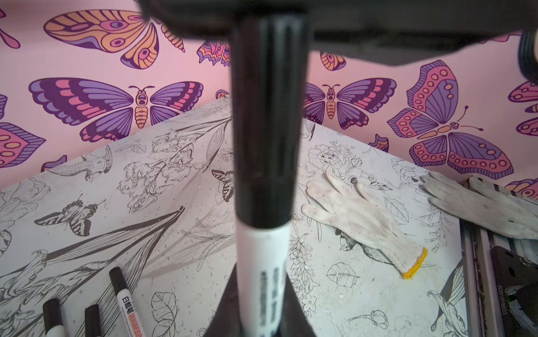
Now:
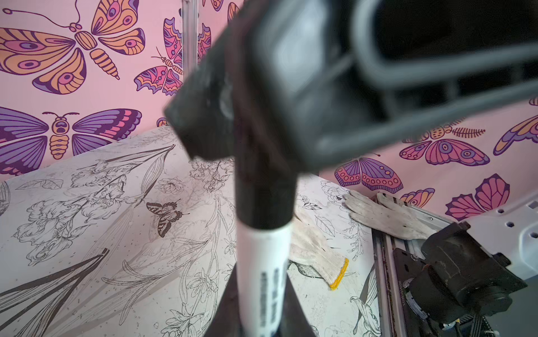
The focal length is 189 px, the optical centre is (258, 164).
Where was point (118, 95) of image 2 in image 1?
[184, 68]
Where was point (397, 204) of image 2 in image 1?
[500, 193]
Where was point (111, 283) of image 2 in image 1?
[188, 235]
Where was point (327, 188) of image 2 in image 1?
[400, 167]
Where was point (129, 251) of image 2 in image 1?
[200, 211]
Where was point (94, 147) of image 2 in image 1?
[166, 118]
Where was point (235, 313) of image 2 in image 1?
on the gripper
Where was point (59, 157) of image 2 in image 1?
[142, 126]
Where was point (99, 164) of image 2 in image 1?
[171, 133]
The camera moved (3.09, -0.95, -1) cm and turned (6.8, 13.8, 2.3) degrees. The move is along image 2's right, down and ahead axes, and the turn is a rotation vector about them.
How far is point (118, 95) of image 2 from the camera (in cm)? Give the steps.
In image 1: (184, 68)
Lens distortion: small, but non-square pixels can throw off triangulation
Depth ≈ 51.8 cm
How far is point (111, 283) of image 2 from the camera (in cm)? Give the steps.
In image 1: (188, 235)
Lens distortion: small, but non-square pixels can throw off triangulation
Depth ≈ 26.9 cm
